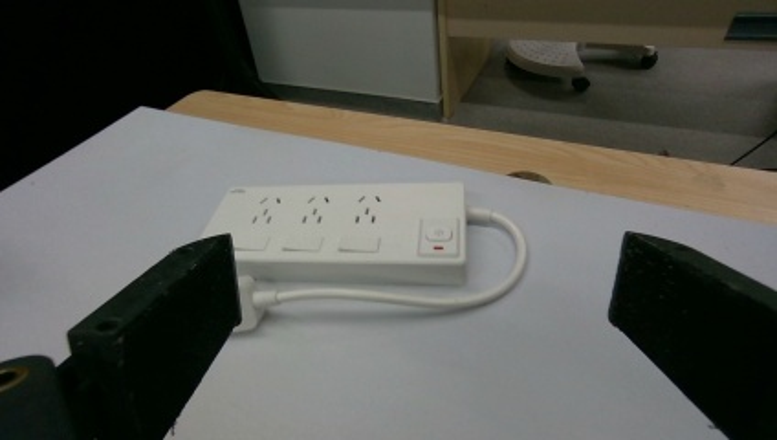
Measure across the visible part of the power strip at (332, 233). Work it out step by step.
Actual size ≈ 20.8 cm
Edge pixels: (204, 233), (464, 233)
Size in pixels = 464 − 204 = 260 px
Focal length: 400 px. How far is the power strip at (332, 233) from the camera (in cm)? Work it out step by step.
Depth = focal length × actual size / size in pixels = 400 × 20.8 / 260 = 32.0 cm
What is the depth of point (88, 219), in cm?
40.5
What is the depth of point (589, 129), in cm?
139.4
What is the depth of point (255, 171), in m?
0.423
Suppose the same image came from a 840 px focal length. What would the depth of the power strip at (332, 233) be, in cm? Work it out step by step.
Depth = focal length × actual size / size in pixels = 840 × 20.8 / 260 = 67.2 cm
